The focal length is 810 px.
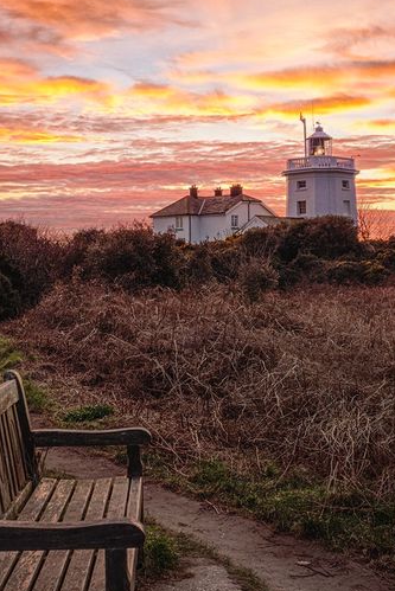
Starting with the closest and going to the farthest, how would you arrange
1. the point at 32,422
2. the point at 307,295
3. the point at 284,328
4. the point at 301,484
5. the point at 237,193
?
1. the point at 301,484
2. the point at 32,422
3. the point at 284,328
4. the point at 307,295
5. the point at 237,193

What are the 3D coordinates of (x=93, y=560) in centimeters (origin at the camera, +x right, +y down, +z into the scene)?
(-53, 133, 423)

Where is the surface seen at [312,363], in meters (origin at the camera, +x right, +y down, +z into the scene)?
(1.39, 0.81, 9.93)

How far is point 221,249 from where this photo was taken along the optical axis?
27458mm

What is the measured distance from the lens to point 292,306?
51.8 feet

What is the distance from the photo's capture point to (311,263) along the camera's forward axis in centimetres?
2504

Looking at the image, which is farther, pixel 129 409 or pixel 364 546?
pixel 129 409

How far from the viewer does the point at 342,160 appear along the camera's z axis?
53575 mm

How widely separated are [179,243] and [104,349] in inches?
731

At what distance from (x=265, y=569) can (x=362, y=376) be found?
161 inches

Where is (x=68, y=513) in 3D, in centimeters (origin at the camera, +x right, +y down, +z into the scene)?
(-77, 129, 496)

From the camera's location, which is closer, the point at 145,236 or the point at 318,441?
the point at 318,441

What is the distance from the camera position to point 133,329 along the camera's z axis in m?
12.8

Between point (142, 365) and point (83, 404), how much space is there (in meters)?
1.28

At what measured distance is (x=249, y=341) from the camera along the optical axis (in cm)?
1094

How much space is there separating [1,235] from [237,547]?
841 inches

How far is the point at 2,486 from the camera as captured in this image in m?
4.87

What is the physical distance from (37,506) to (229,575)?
144cm

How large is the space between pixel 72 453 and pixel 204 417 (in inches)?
58.4

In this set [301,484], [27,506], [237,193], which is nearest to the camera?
[27,506]

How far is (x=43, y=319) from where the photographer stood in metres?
17.0

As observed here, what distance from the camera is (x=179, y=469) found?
7902 millimetres

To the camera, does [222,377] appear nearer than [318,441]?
No
